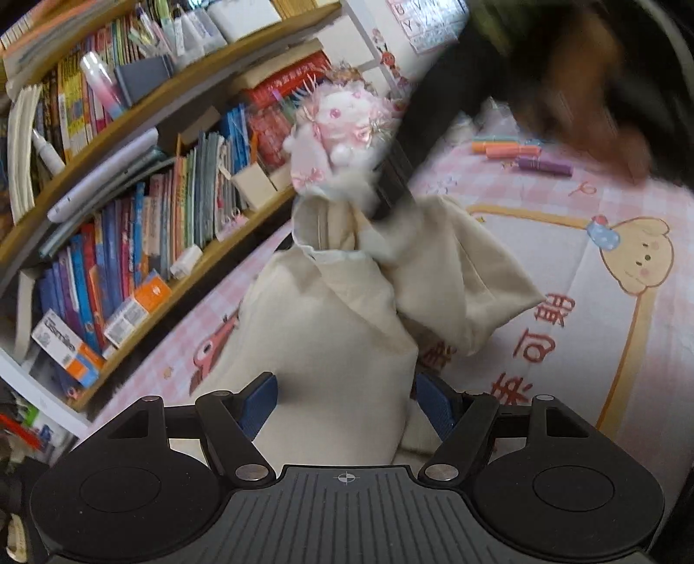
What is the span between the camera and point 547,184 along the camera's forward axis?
0.940ft

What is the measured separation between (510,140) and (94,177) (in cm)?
58.6

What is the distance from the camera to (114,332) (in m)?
0.440

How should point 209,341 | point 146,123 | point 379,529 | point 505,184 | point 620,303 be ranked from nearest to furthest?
1. point 379,529
2. point 620,303
3. point 505,184
4. point 209,341
5. point 146,123

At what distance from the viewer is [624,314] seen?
0.160 metres

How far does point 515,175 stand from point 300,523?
15.38 inches

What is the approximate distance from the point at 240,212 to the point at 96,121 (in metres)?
0.336

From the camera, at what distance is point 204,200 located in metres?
0.527

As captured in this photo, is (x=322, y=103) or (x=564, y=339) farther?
(x=322, y=103)

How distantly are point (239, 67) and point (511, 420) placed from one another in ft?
2.234

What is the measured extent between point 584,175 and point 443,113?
0.290 meters

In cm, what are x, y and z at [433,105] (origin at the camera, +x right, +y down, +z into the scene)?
(3.0, -6.8, 9.7)

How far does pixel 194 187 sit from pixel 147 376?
0.333 m

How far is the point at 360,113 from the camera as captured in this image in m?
0.478

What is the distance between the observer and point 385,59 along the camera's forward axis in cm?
53.2

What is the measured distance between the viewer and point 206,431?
7.3 centimetres

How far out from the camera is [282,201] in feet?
1.784

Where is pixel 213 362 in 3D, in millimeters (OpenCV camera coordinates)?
(-154, 75, 346)

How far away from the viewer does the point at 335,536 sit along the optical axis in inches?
1.70

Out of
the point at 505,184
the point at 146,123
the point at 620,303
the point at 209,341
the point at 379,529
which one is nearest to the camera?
the point at 379,529

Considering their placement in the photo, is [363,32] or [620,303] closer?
[620,303]

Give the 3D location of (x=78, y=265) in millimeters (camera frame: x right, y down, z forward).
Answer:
(-470, -56, 418)

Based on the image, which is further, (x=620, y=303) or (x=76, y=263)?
(x=76, y=263)
